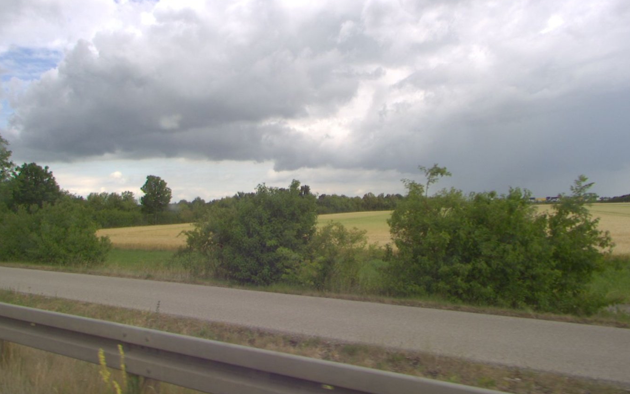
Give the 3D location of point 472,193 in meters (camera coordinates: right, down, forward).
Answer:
(2.82, -0.05, 8.50)

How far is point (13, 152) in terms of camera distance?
58.1 feet

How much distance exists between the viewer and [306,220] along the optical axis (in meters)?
11.0

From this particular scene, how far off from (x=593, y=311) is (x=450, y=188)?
3.22 meters

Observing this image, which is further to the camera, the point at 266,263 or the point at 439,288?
the point at 266,263

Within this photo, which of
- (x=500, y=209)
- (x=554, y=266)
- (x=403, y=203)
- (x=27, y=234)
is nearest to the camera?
(x=554, y=266)

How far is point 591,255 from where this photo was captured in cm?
809

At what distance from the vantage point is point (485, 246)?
8334 mm

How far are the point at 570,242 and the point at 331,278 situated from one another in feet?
15.3

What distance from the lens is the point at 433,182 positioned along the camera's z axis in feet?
30.1

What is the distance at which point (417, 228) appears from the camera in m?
9.00

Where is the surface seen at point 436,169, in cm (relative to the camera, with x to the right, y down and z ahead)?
(225, -49, 876)

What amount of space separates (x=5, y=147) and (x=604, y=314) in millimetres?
20543

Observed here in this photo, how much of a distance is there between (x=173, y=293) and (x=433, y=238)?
200 inches

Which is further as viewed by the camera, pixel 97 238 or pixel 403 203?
pixel 97 238

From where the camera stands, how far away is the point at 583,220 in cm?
842

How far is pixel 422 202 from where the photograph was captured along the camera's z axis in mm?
9937

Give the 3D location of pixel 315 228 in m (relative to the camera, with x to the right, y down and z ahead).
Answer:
(0.00, 0.76, 11.38)

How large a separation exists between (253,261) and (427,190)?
164 inches

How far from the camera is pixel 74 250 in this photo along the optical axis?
14144mm

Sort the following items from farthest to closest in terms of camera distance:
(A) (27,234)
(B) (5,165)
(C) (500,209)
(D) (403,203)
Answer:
1. (B) (5,165)
2. (A) (27,234)
3. (D) (403,203)
4. (C) (500,209)

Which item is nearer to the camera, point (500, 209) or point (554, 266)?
point (554, 266)

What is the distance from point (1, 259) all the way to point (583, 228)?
1733 centimetres
